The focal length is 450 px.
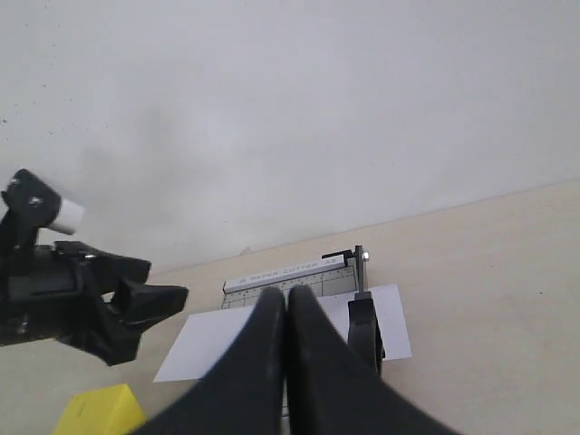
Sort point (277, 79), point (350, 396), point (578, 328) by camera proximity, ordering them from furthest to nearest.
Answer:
point (277, 79) → point (578, 328) → point (350, 396)

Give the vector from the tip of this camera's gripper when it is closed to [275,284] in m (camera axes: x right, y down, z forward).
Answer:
(-0.017, 0.079, 0.459)

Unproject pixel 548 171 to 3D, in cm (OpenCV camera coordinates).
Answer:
(37.5, -3.9, 65.1)

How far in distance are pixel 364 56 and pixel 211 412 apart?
588 mm

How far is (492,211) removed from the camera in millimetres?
643

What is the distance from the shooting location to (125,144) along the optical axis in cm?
68.5

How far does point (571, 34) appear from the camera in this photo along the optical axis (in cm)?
56.7

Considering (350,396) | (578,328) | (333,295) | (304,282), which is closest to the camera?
(350,396)

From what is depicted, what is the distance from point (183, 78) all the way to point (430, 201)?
1.339 ft

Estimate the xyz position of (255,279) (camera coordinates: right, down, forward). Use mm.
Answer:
(-45, 108, 592)

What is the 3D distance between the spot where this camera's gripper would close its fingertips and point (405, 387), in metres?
0.354

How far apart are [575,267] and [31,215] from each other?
0.527 metres

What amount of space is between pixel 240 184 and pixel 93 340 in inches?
15.60

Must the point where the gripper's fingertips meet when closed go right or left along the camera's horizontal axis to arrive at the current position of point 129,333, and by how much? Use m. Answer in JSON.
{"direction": "left", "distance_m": 0.120}

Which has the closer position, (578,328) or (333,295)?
(578,328)

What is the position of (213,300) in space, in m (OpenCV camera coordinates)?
(-0.111, 0.150, 0.660)

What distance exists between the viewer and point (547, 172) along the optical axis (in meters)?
0.651

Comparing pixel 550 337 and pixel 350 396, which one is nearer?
pixel 350 396

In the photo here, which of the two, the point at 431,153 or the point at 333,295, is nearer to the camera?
the point at 333,295

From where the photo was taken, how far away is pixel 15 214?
299mm

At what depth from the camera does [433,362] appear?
1.440ft

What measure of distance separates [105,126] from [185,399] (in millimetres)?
674

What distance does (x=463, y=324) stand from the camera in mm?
469

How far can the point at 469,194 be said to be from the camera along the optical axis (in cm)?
67.7

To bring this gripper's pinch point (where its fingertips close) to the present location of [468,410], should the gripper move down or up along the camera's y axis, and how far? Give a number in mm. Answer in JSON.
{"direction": "down", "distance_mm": 149}

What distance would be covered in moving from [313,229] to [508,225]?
0.932 feet

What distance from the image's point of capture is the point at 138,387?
541mm
